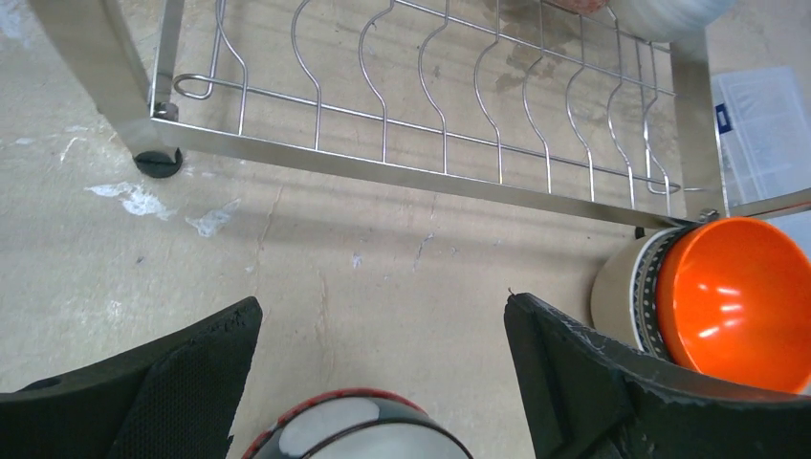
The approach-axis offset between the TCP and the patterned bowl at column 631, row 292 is 68mm.
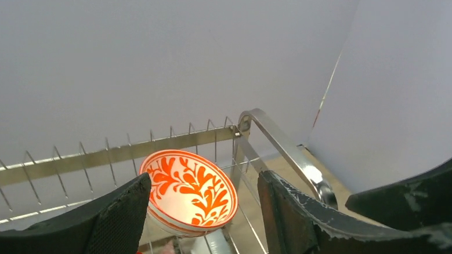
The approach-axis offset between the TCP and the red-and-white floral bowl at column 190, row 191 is 79mm.
